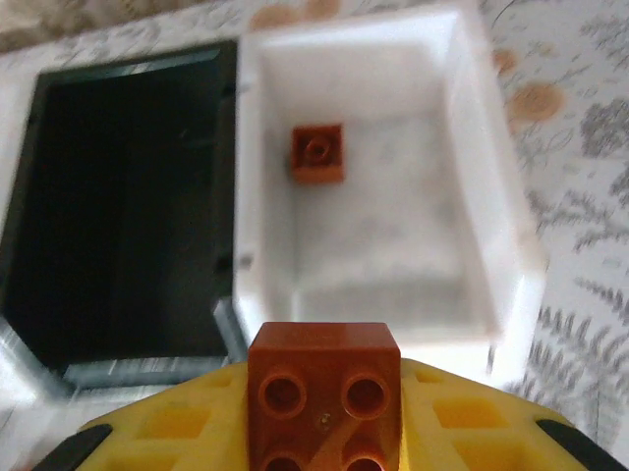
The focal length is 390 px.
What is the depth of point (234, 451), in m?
0.063
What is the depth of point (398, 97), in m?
0.236
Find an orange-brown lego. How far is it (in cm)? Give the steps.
Position in the image: (317, 144)
Opposite edges: (315, 126), (318, 182)
Span in pixels = sqrt((318 - 315)^2 + (182 - 126)^2) = 56 px
Actual span ≈ 3.4 cm
Depth = focal length * actual span / span in pixels = 390 * 3.4 / 56 = 23.7 cm
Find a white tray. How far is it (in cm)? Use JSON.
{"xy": [423, 244], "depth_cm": 22.9}
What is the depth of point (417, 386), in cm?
7.6
